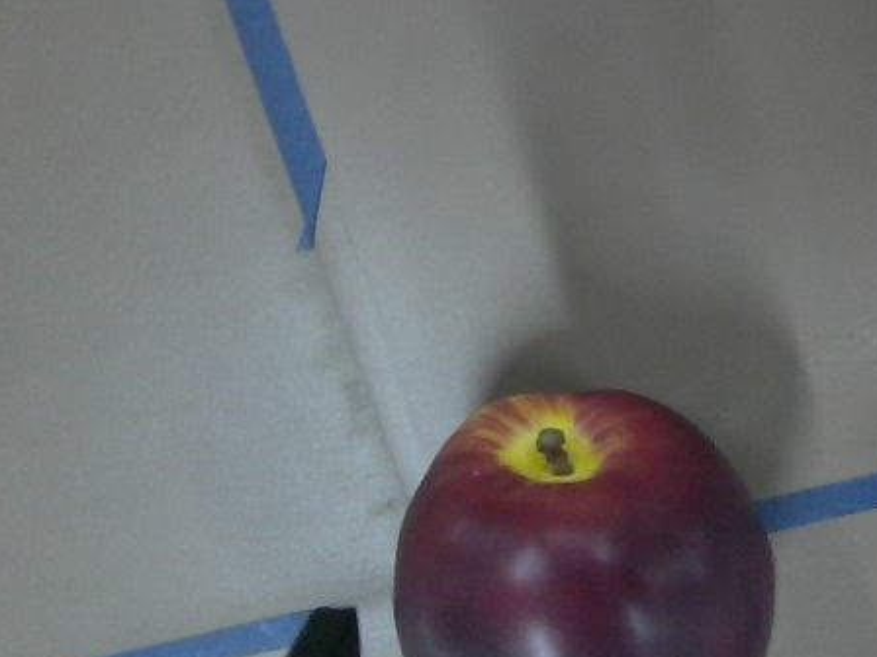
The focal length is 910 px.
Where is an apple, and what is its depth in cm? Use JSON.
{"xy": [584, 568], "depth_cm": 16.9}
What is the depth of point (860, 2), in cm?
19.7
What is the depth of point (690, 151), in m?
0.207
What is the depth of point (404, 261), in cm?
21.7
